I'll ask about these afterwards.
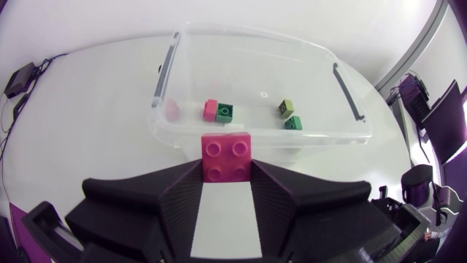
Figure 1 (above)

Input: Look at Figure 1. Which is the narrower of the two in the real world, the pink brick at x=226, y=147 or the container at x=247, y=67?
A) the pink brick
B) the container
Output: A
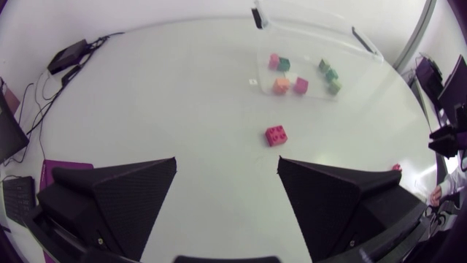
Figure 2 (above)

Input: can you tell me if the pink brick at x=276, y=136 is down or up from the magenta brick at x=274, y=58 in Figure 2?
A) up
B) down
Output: B
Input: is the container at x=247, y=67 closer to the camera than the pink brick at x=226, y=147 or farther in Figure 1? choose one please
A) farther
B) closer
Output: A
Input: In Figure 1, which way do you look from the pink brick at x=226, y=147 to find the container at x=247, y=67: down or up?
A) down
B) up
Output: B
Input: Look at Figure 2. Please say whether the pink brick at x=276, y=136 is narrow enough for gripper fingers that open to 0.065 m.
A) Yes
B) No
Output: A
